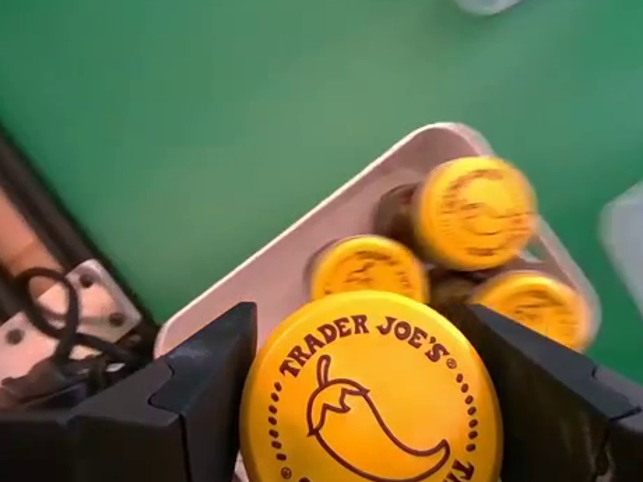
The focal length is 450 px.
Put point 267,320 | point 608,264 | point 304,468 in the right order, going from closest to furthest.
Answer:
1. point 304,468
2. point 267,320
3. point 608,264

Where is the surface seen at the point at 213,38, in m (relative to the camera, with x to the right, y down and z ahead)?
(-0.070, -0.131, 0.290)

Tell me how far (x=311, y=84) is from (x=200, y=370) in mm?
259

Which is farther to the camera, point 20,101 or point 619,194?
point 619,194

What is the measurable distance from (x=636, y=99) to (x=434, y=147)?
0.634ft

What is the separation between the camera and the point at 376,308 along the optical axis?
0.080 meters

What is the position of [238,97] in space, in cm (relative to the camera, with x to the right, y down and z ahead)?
(-5.4, -9.3, 29.3)

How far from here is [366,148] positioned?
0.303 metres

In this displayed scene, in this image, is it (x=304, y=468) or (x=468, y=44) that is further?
(x=468, y=44)

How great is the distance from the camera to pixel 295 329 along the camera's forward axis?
0.079 m

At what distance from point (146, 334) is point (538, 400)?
9.77 inches

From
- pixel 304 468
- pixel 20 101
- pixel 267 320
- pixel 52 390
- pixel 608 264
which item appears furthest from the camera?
pixel 608 264

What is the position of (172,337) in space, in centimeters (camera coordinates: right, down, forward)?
(-7.2, 4.7, 21.6)

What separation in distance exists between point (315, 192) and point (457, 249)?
13.1 cm

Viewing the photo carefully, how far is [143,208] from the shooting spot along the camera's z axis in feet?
0.947

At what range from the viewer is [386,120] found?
0.303 meters

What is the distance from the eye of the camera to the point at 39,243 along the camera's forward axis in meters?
0.268

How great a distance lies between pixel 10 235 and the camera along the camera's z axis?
0.270m

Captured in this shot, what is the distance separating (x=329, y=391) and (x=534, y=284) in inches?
5.89

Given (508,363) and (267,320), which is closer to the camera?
(508,363)

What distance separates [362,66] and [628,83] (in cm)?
18.6

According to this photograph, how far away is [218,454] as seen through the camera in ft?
0.244

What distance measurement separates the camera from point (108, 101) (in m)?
0.284
